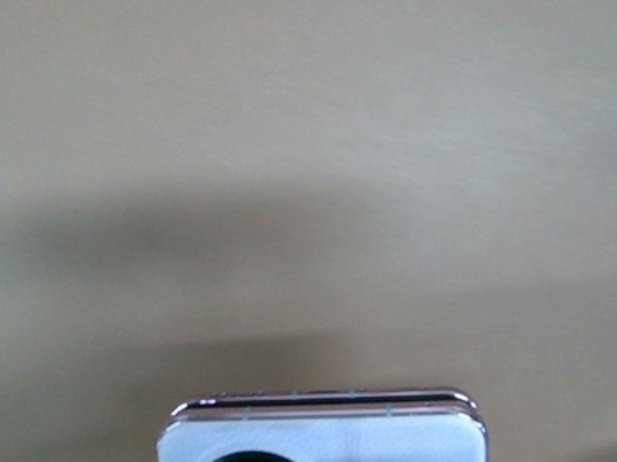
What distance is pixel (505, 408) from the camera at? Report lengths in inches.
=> 9.4 in
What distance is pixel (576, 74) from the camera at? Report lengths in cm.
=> 22.6 cm
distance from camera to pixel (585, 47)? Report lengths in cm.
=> 22.5 cm
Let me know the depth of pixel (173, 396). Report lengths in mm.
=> 242 mm
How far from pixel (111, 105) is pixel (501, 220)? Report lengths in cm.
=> 15.7 cm
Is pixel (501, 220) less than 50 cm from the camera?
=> yes
